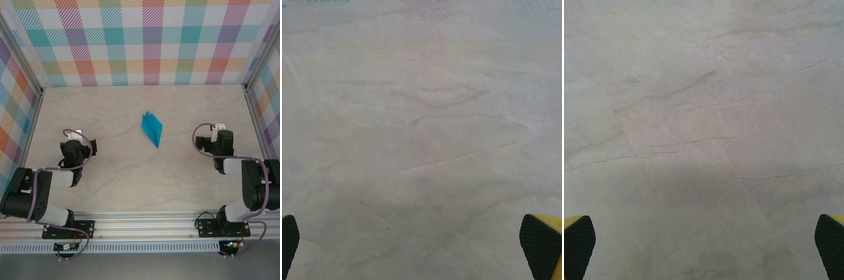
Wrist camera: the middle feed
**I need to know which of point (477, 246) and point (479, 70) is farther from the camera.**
point (479, 70)

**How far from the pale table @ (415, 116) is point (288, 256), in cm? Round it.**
roughly 16 cm

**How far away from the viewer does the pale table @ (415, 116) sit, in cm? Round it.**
roughly 22 cm

